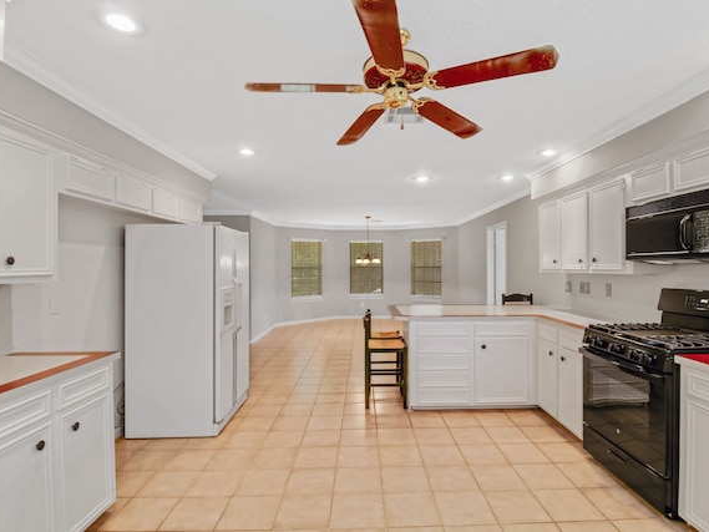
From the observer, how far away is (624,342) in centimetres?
231

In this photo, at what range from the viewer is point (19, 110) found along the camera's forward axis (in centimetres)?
207

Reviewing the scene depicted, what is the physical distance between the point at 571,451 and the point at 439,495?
1231mm

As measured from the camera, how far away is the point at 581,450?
2.92 m

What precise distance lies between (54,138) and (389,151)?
2.49 metres

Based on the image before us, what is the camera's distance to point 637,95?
8.02 feet

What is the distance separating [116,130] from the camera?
2876mm

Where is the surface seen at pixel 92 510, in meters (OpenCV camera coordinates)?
(-1.38, 1.29, 2.08)

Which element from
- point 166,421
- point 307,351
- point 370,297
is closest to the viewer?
point 166,421

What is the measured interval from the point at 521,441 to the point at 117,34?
3.72 m

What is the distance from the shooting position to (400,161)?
157 inches

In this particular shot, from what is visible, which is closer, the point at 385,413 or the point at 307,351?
the point at 385,413

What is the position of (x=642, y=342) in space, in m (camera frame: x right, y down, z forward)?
(1.67, 0.44, 2.20)

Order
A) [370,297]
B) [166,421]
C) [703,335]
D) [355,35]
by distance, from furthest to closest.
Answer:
[370,297] → [166,421] → [703,335] → [355,35]

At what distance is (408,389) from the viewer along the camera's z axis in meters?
3.78

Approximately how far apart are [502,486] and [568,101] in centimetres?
257

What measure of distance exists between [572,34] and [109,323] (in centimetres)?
369

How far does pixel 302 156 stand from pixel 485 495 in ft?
10.3

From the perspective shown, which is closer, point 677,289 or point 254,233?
point 677,289

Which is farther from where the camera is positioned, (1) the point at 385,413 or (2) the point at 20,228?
(1) the point at 385,413

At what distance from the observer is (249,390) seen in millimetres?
4461

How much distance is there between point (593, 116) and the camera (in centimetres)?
279

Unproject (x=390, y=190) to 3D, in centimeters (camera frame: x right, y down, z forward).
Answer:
(51, -107, 541)
